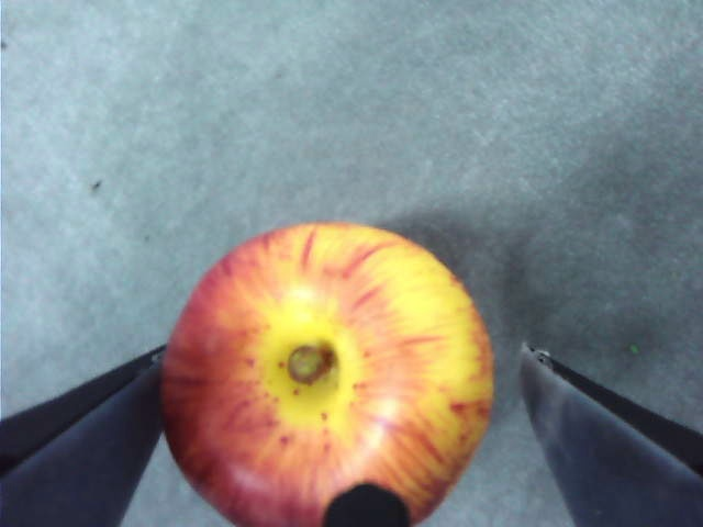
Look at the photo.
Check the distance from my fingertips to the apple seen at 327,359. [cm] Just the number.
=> 4.5
